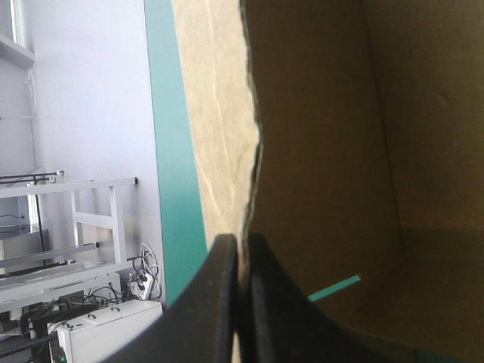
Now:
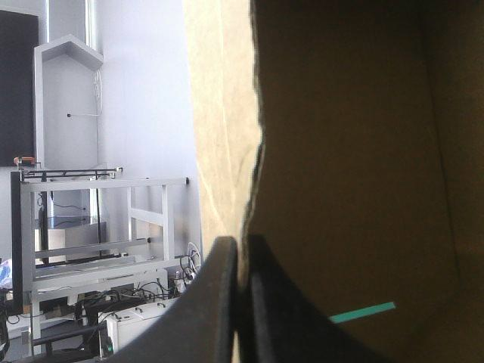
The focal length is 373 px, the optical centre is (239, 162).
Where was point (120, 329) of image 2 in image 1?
[73, 338]
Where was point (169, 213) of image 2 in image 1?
[119, 215]
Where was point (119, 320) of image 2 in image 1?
[70, 329]
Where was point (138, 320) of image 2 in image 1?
[92, 326]
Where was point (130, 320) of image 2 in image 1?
[83, 327]
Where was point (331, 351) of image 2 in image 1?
on the gripper
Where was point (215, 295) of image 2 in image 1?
on the gripper
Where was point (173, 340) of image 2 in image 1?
on the gripper
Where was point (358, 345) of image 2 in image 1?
on the gripper
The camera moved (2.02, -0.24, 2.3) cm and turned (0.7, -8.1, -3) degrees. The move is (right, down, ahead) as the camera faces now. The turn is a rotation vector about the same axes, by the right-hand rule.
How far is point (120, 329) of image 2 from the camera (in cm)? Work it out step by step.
Match in image 1: (73, 338)
Lens distortion: small
Corrected for the turn = (73, 338) rotated by (-0.7, 8.1, 3) degrees = (124, 327)
Parallax in x = 124 − 120 = 4 px, too small to triangulate
Depth by eye ≈ 265.4 cm
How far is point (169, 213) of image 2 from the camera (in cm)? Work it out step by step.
Match in image 1: (119, 215)
Lens distortion: small
Corrected for the turn = (119, 215) rotated by (-0.7, 8.1, 3) degrees = (172, 213)
Parallax in x = 172 − 169 = 3 px, too small to triangulate
Depth by eye ≈ 316.4 cm
